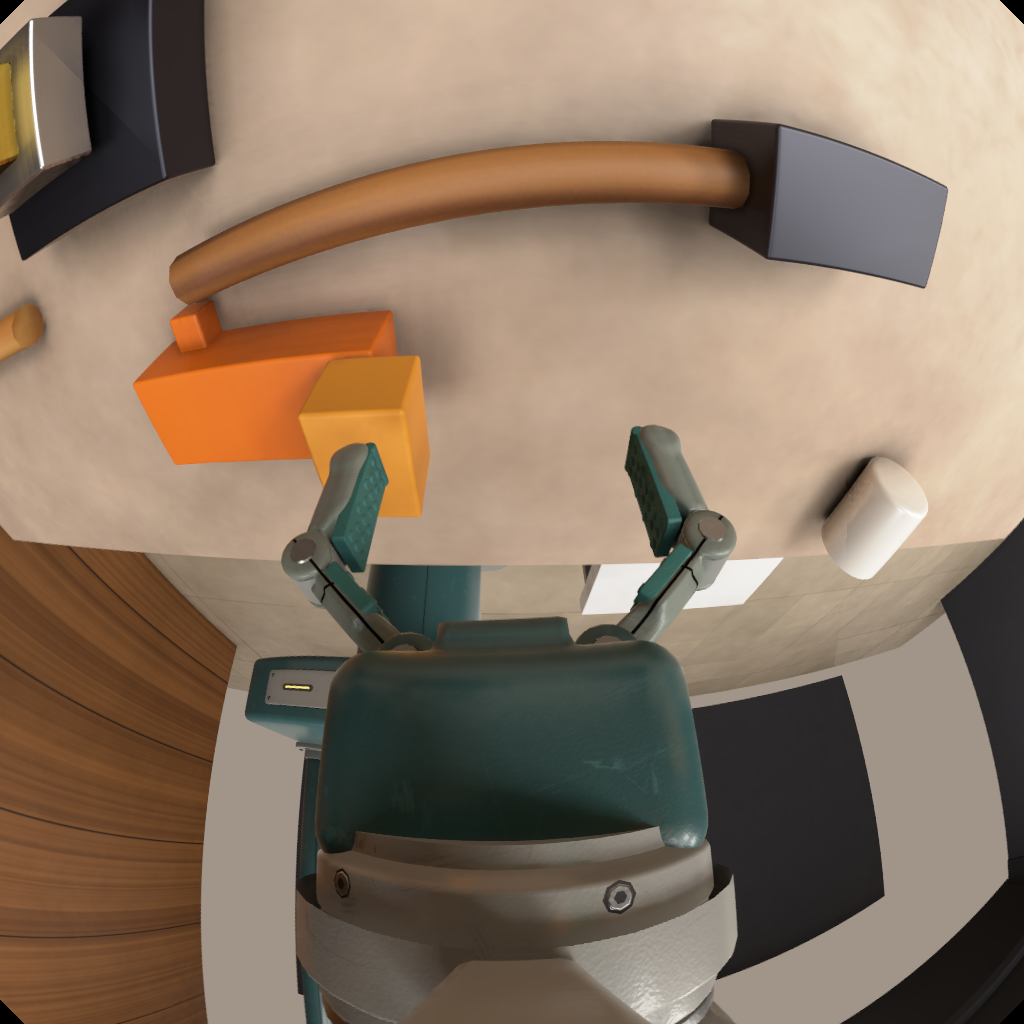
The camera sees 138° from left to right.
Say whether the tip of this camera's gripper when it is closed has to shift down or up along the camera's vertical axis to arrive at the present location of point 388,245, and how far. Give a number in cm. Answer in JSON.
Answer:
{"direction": "up", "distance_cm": 10.4}

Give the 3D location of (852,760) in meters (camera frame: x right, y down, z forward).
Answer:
(4.230, 3.087, 3.447)

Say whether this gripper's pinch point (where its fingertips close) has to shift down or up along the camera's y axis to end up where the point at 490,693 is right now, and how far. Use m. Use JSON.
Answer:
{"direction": "down", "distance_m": 0.042}

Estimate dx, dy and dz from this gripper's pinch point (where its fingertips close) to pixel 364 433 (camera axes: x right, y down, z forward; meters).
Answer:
(-0.049, -0.010, 0.022)

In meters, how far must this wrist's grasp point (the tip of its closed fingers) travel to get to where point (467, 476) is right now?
0.162

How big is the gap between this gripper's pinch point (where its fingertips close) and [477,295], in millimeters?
109

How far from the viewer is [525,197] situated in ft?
0.400

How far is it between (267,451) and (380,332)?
87 millimetres

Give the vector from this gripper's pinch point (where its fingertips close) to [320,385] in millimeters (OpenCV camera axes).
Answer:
(-70, -30, 26)

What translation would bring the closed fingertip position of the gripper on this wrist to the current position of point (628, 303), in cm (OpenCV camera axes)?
(6.0, -8.6, 6.9)

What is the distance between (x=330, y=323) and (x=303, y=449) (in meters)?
0.064

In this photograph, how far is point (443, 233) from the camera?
0.524ft

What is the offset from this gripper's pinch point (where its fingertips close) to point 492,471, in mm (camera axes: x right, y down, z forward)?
(-10, -9, 157)

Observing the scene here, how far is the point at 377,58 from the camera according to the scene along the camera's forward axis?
0.093 metres

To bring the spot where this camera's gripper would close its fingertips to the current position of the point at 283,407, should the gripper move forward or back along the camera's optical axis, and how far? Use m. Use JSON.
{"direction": "forward", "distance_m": 0.056}

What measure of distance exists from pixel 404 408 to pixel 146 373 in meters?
0.160

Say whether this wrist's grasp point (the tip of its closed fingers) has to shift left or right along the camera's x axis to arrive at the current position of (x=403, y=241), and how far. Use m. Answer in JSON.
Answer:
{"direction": "left", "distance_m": 0.046}

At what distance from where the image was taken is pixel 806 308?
0.592 ft

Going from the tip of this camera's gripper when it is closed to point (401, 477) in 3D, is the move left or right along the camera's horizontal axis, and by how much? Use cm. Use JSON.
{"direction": "left", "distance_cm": 4.0}

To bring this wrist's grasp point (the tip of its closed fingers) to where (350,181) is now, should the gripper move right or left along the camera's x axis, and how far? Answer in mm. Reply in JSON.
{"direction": "left", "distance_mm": 58}
